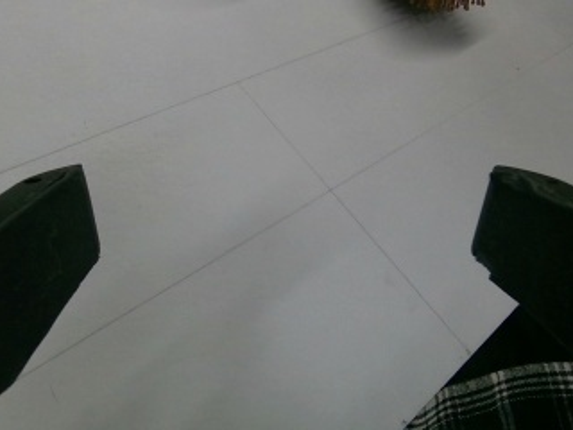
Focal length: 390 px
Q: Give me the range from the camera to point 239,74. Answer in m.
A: 0.248 m.
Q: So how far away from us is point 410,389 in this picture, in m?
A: 0.179 m.
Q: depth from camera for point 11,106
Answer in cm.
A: 19.5 cm.
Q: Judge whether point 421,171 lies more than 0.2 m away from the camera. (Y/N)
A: Y.
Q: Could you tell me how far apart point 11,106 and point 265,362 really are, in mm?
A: 185 mm.
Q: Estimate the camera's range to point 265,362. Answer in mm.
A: 168 mm.
